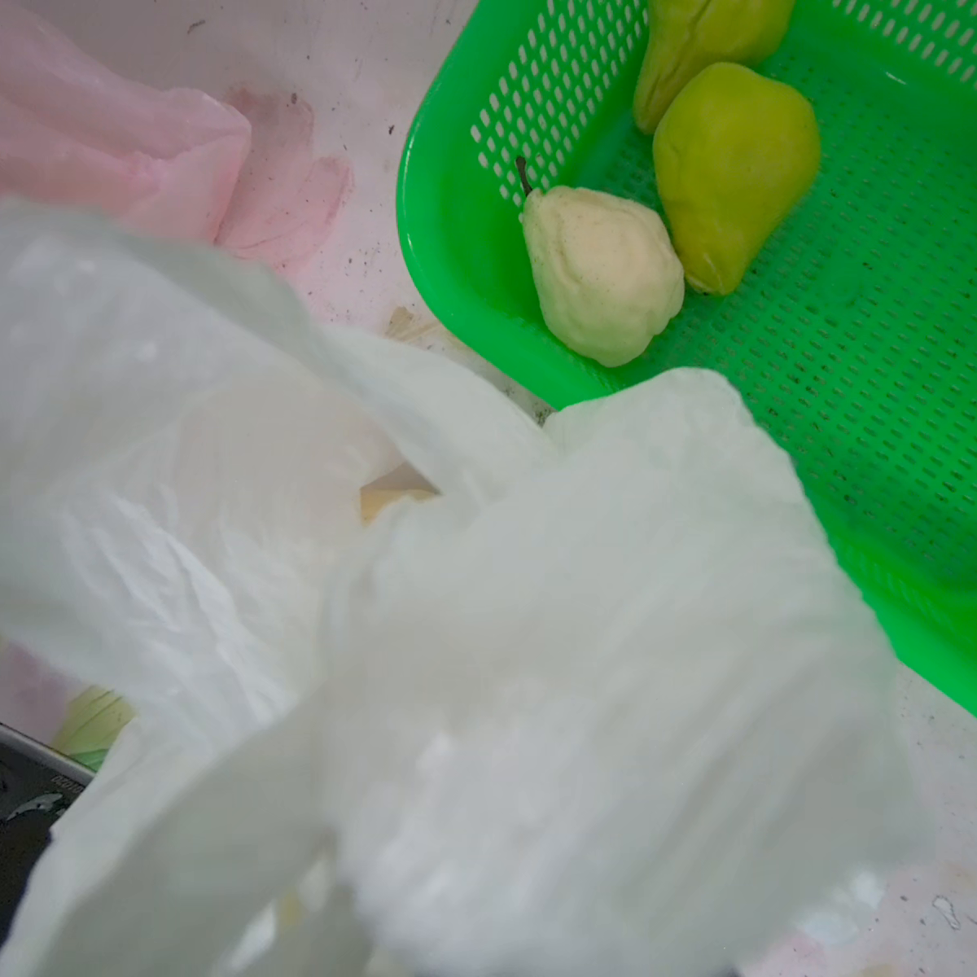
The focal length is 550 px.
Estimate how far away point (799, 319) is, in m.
0.293
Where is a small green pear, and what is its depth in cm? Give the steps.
Position in the image: (736, 144)
Edge pixels: (659, 126), (784, 218)
Apparent size = √((784 − 659)² + (218 − 126)²) = 155 px
Actual size ≈ 6.9 cm
Distance = focal length × actual size / apparent size = 550 × 6.9 / 155 = 24.5 cm
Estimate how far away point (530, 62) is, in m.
0.240
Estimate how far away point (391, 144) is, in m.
0.327
